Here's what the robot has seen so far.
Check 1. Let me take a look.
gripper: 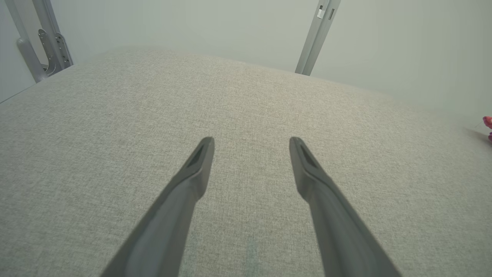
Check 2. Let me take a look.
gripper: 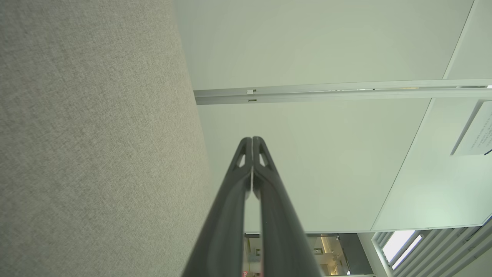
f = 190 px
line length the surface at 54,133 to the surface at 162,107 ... 0.147 m
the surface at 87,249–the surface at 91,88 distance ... 0.141 m
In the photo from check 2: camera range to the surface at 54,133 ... 0.128 m
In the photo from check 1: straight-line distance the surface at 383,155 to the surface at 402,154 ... 0.037 m
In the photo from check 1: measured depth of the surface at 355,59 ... 0.737 m
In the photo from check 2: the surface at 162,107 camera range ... 0.269 m
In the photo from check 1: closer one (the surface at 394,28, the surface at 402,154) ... the surface at 402,154
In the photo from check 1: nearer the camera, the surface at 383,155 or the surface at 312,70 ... the surface at 383,155
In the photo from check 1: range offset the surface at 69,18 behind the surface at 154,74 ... 0.373 m
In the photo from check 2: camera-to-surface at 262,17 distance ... 0.605 m
